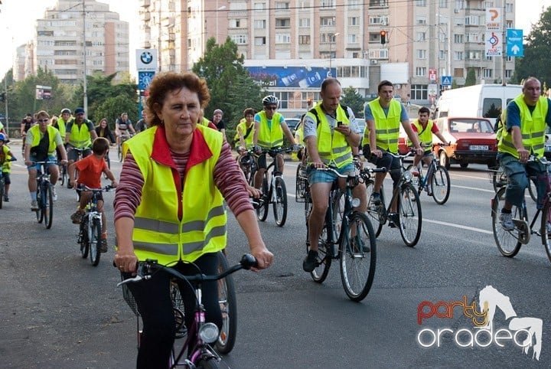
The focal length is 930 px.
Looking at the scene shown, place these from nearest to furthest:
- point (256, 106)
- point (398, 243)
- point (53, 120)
point (398, 243) < point (53, 120) < point (256, 106)

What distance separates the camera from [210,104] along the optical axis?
2069 inches

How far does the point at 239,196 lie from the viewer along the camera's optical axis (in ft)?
14.3

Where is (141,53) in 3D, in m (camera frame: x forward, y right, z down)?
(29.22, -4.21, -4.11)

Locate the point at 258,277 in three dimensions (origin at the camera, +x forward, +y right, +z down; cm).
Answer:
(936, -17, 94)

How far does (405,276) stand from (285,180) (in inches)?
567

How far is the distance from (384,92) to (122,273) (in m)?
7.85

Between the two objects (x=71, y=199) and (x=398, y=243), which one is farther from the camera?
(x=71, y=199)

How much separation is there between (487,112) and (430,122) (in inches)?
506

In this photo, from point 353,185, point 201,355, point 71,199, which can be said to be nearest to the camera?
point 201,355

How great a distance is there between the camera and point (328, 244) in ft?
27.8

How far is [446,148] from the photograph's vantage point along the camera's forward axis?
88.2ft

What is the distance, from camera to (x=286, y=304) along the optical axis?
314 inches

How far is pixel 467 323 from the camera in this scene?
707cm

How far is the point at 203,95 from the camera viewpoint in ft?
15.1

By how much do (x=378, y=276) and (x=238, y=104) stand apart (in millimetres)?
39706

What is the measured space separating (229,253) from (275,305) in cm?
317

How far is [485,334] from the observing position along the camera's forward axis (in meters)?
6.73

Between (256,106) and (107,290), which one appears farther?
(256,106)

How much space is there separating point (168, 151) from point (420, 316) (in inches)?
141

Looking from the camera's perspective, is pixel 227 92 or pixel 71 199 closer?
pixel 71 199

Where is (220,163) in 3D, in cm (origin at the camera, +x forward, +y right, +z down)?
(448, -27, -10)

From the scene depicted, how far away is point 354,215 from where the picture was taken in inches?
314
